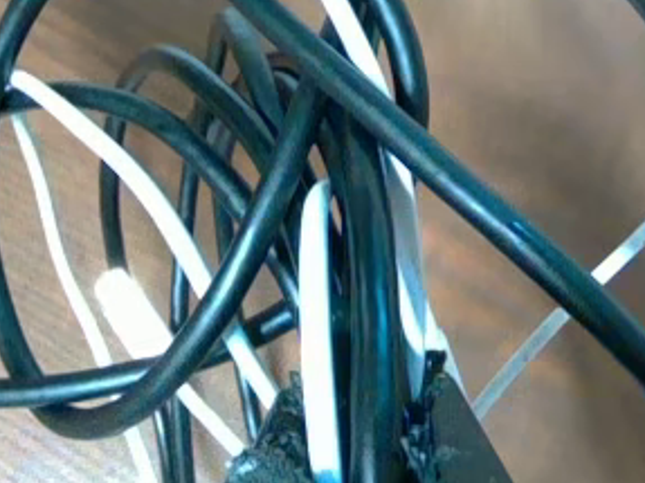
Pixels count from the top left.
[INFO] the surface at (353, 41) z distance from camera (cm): 9.7
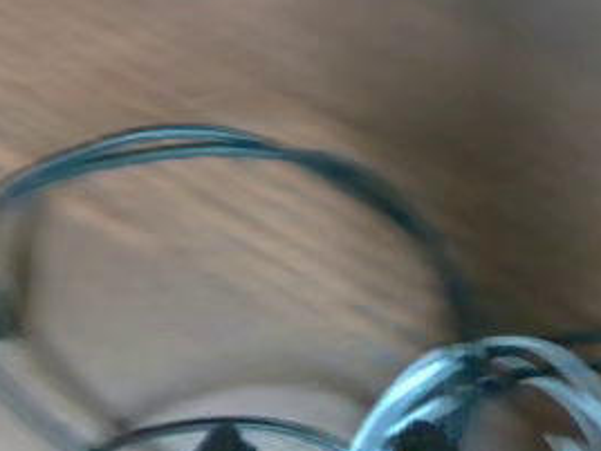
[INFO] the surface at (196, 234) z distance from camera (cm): 29.3
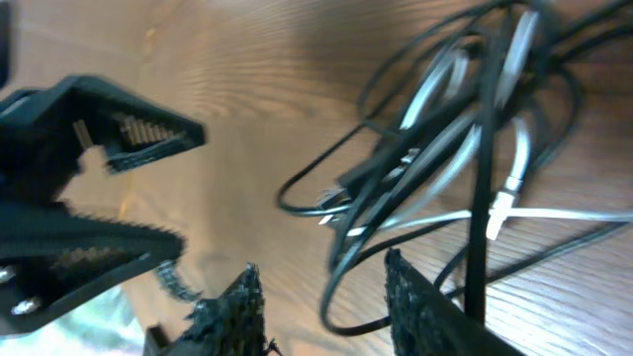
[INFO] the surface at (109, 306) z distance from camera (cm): 85.0
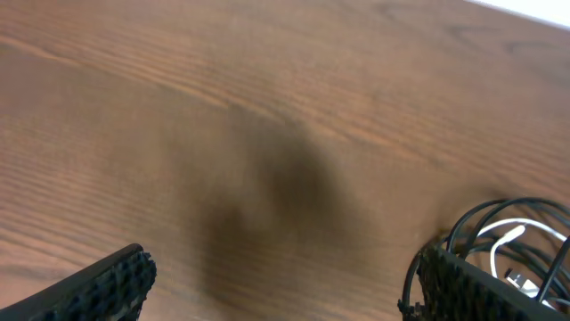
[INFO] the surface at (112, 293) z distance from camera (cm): 7.9
